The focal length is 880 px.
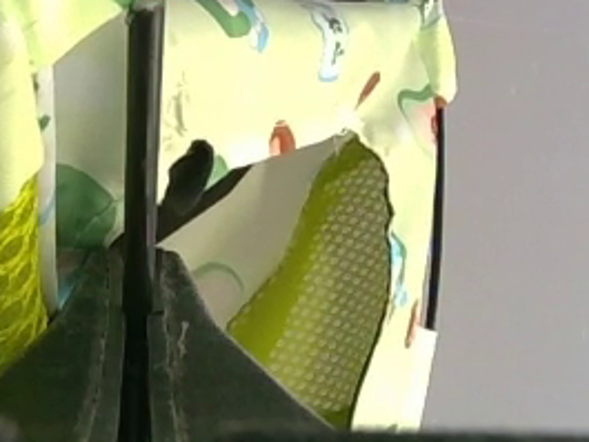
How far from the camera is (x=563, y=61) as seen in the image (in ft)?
2.078

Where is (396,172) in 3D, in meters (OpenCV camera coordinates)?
(0.035, -0.017, 0.314)

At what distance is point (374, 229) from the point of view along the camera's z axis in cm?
31.5

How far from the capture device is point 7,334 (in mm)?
97

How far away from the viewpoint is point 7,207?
90 millimetres

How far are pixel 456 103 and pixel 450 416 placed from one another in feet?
0.737

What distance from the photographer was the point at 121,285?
0.118m

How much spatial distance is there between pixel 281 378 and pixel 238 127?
14.9 cm

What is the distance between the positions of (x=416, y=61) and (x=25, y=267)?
24.1cm

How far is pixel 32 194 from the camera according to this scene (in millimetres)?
95

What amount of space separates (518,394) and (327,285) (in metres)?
0.366

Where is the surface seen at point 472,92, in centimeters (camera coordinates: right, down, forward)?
(12.6, -9.4, 65.4)

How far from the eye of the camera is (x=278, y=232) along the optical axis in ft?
1.146

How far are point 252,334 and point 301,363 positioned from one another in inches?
0.88

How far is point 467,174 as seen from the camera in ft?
2.153

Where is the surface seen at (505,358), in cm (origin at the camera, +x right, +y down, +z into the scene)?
(14.3, 9.4, 64.9)

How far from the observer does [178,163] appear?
0.171 meters

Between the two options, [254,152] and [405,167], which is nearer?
[254,152]

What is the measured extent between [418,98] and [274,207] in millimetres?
71
